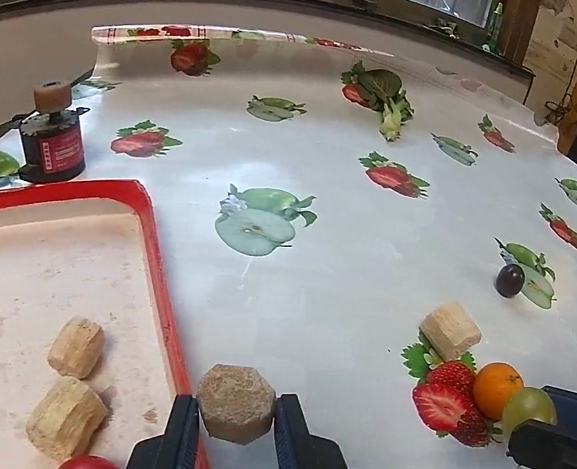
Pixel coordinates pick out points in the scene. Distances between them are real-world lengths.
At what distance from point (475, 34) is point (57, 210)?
1.50 m

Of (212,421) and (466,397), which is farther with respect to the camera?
(466,397)

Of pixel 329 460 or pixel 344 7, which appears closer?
pixel 329 460

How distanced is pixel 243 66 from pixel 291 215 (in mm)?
360

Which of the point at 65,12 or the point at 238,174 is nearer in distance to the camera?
the point at 238,174

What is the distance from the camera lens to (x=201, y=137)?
41.7 cm

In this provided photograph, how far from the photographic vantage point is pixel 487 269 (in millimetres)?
328

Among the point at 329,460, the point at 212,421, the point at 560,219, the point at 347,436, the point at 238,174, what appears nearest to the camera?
the point at 329,460

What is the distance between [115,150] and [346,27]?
112.4 centimetres

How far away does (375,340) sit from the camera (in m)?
0.24

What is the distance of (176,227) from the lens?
29.1cm

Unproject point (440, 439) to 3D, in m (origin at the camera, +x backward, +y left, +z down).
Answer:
(-0.192, -0.090, 0.111)

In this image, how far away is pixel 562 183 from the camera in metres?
0.59

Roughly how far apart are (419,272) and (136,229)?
218mm

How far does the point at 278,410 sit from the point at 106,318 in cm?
14.3

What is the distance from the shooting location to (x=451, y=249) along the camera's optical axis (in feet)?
1.11

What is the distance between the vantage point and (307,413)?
19.3 centimetres

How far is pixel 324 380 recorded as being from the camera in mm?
211

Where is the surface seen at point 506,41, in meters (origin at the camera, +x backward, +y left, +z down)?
(-1.168, -0.803, -0.730)

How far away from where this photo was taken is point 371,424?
194 millimetres

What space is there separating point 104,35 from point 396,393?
541 mm

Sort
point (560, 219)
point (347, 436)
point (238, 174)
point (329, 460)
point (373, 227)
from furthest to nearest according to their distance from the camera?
1. point (560, 219)
2. point (238, 174)
3. point (373, 227)
4. point (347, 436)
5. point (329, 460)

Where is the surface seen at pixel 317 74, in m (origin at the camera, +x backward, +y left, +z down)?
(-0.603, -0.052, -0.257)
